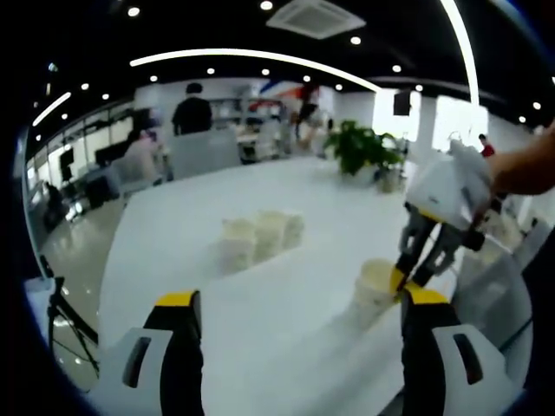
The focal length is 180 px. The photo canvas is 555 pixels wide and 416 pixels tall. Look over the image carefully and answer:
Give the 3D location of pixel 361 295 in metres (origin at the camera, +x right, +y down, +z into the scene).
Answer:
(0.089, 0.113, 0.223)

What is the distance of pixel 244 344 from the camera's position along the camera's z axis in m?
0.218

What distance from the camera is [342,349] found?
21.4 centimetres

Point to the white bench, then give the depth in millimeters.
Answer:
(286, 286), 330 millimeters

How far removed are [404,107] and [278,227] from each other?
2087 millimetres

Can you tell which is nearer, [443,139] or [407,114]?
[407,114]

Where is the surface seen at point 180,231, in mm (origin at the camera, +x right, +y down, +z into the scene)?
(-339, 55, 468)

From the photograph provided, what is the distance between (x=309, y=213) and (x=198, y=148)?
2.739ft

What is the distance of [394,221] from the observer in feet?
1.825

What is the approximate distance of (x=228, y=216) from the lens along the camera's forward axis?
55.7 centimetres

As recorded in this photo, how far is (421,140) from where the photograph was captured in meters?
4.316

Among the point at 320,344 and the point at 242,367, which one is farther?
the point at 320,344

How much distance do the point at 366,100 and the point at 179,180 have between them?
6.529m

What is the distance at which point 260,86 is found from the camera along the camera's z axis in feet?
14.726

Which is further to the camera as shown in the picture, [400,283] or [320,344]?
[320,344]

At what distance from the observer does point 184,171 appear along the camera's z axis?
0.937 metres

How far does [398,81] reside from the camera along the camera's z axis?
11.488ft

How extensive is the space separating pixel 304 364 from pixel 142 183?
202.5 cm
